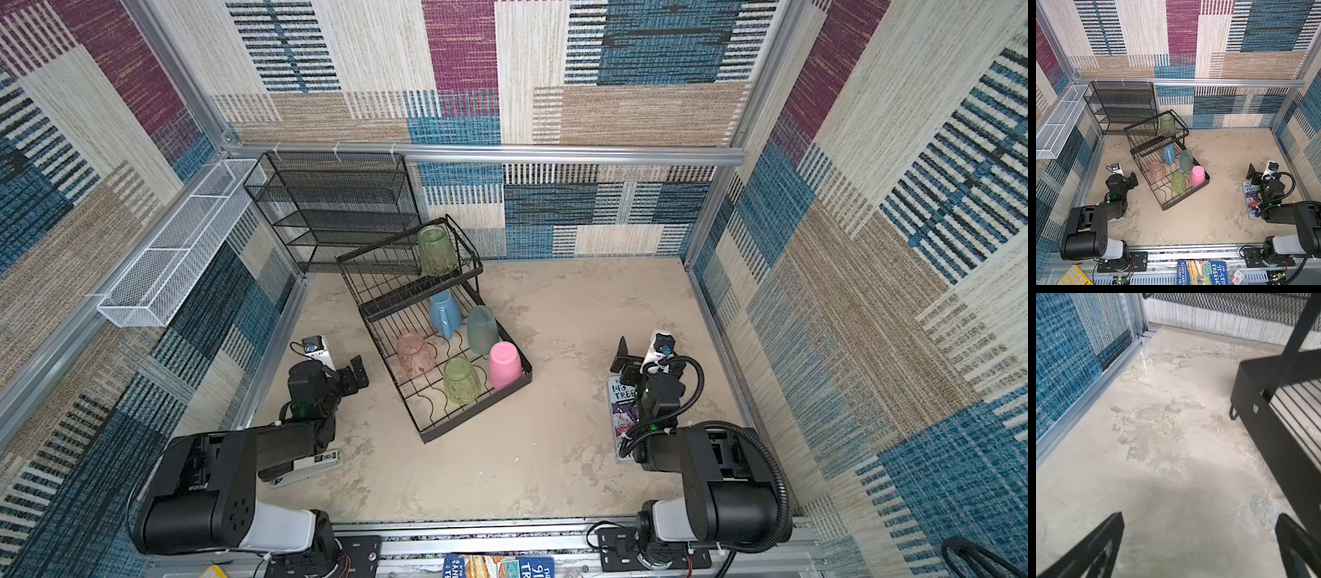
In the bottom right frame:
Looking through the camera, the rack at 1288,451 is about 13 centimeters away.
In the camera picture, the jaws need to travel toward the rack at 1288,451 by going up.
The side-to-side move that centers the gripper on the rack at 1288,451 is 7 centimeters right.
